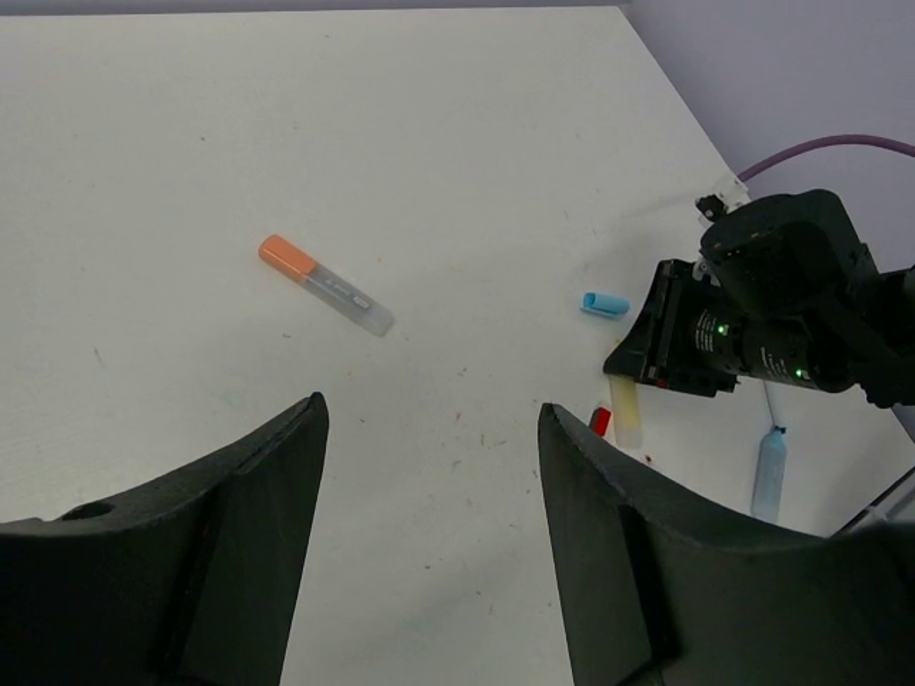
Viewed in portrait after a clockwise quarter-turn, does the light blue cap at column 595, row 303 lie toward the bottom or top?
bottom
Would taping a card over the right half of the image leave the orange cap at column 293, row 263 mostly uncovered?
yes
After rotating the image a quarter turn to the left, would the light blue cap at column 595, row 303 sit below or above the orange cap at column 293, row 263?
above
